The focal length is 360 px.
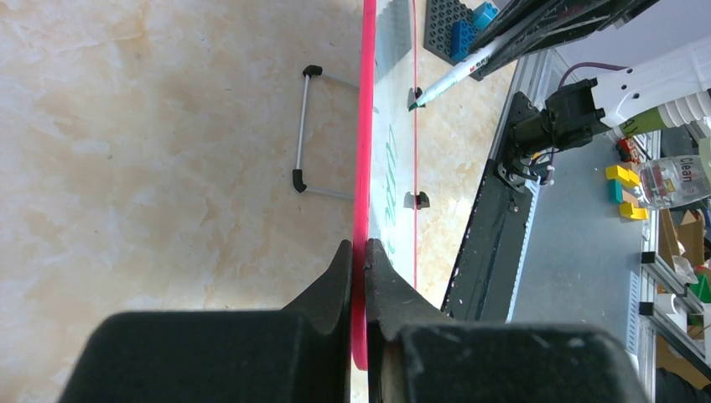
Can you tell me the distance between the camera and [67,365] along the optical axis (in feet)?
0.875

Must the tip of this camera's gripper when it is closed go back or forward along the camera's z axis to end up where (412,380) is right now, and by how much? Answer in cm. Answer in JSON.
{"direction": "back", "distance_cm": 11.8}

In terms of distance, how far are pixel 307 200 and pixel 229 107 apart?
0.413ft

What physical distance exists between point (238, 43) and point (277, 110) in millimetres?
83

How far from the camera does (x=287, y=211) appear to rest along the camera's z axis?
0.386m

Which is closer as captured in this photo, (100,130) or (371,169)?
(371,169)

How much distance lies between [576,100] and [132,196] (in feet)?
1.862

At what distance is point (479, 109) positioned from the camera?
60.9 centimetres

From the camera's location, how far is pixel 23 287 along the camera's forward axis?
0.262m

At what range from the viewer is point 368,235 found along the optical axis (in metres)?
0.142

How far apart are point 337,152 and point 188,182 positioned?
17.1 cm

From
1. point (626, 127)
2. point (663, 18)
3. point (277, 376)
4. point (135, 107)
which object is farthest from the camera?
point (626, 127)

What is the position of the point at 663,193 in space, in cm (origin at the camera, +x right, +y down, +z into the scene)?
(70.6, -1.9, 83.6)

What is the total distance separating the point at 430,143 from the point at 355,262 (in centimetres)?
43.3

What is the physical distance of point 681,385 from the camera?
80.2cm

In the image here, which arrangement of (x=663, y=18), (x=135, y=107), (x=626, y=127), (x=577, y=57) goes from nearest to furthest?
(x=135, y=107) → (x=663, y=18) → (x=577, y=57) → (x=626, y=127)

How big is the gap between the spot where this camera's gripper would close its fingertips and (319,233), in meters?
0.257

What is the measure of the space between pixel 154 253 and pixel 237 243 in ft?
0.234

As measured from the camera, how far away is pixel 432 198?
0.508 meters

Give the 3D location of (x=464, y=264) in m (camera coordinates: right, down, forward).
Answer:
(0.145, 0.088, 0.514)

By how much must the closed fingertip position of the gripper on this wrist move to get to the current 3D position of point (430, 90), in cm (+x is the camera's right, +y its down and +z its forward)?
(4.5, -9.3, 8.9)

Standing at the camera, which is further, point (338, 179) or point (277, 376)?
point (338, 179)

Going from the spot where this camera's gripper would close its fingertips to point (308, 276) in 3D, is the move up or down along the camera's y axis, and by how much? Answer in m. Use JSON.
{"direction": "down", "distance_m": 0.060}

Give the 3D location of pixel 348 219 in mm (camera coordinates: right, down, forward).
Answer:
(-16, 21, 426)

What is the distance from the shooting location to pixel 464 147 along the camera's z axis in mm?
569

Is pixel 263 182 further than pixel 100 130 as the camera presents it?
Yes

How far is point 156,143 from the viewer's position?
1.082 ft
